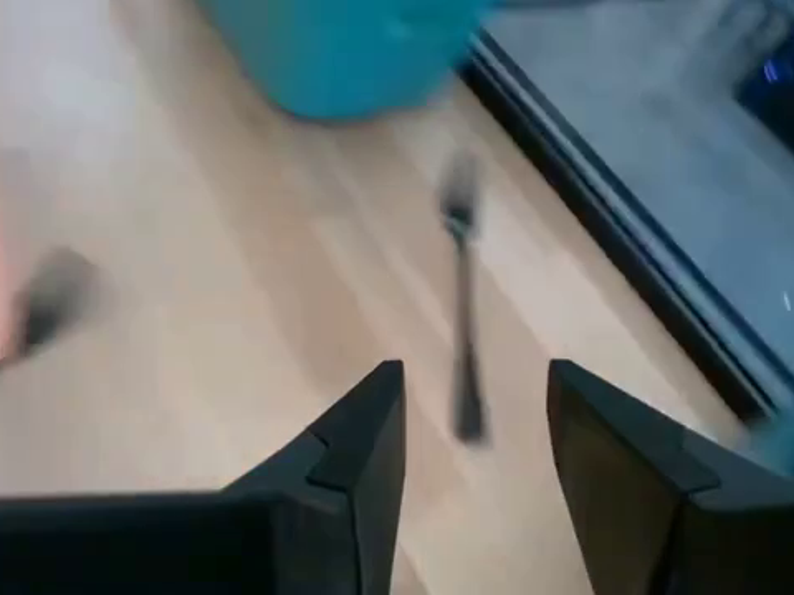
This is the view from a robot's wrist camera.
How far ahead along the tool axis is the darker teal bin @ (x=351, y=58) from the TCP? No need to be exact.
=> 266 millimeters more.
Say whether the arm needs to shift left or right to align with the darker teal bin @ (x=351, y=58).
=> Going by the photo, left.
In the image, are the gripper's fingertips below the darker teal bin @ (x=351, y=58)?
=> Yes.
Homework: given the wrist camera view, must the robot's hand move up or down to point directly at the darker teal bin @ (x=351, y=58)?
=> Up, toward the darker teal bin @ (x=351, y=58).
